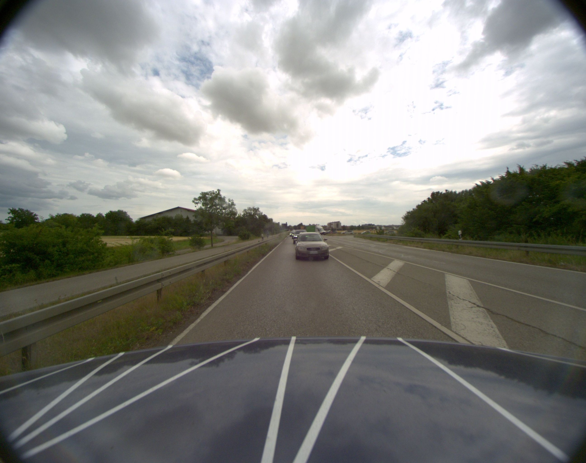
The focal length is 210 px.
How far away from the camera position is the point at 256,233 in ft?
179

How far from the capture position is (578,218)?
12877 millimetres

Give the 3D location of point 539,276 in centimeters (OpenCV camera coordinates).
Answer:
(794, 138, 666)

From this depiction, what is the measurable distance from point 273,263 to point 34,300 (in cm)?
774

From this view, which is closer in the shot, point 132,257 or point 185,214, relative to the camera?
point 132,257

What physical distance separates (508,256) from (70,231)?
20.2m

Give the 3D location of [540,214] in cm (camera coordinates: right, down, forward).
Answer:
(1762, -140, 1470)

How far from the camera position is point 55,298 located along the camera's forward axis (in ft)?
18.2

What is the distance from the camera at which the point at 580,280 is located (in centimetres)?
603

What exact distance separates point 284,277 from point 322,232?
58219 mm

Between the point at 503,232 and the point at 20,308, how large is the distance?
84.3 ft

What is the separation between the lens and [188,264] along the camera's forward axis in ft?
36.4

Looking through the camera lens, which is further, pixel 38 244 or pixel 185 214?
pixel 185 214

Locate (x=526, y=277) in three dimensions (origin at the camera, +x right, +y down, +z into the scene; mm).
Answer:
(7373, 1399, 6534)

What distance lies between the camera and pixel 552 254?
778 centimetres

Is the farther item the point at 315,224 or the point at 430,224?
the point at 315,224

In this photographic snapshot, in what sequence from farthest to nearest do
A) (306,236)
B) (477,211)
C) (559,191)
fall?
(477,211) > (559,191) > (306,236)

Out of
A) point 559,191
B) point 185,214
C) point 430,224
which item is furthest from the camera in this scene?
point 185,214

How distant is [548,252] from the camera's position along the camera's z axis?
7927mm

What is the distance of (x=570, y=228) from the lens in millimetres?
13350

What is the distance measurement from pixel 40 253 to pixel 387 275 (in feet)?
43.0

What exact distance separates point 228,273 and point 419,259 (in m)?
9.52

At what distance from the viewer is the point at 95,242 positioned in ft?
34.3
